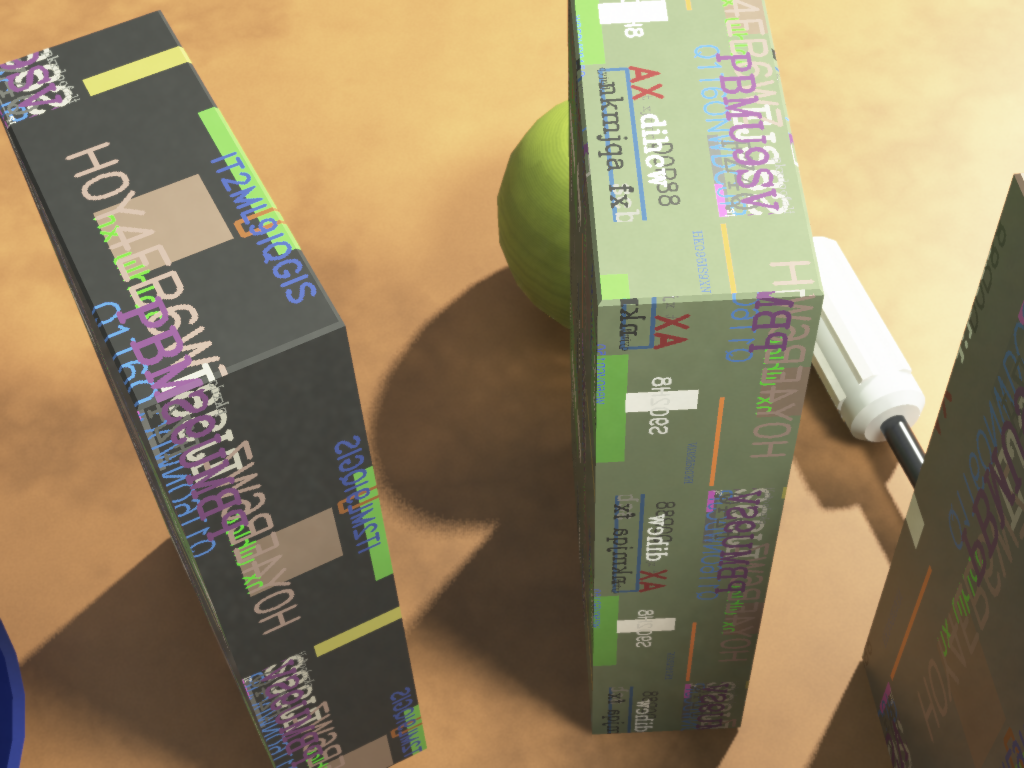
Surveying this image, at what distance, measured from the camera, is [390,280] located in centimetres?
51.0

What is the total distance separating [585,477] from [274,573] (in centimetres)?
8.6

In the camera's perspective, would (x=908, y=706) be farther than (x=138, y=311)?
Yes

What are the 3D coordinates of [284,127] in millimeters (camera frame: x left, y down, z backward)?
(81, -91, -554)

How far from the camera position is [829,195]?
525 mm

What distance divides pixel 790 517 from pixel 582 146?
0.187 meters

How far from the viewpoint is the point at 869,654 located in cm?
41.3

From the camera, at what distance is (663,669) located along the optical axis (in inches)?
15.05

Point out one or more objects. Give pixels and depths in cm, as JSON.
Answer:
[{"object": "box", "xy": [681, 348], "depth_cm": 28.0}]

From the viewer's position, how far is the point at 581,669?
424mm

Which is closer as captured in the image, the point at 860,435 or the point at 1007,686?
the point at 1007,686

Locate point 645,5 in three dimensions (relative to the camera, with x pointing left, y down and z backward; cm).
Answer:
(-2.7, -7.7, -31.5)

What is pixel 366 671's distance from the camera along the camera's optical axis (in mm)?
364

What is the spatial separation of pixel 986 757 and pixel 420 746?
14.9cm

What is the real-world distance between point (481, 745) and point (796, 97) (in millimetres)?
267

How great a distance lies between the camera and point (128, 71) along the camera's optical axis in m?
0.308

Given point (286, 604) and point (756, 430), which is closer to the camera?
point (756, 430)

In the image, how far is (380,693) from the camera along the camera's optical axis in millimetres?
375
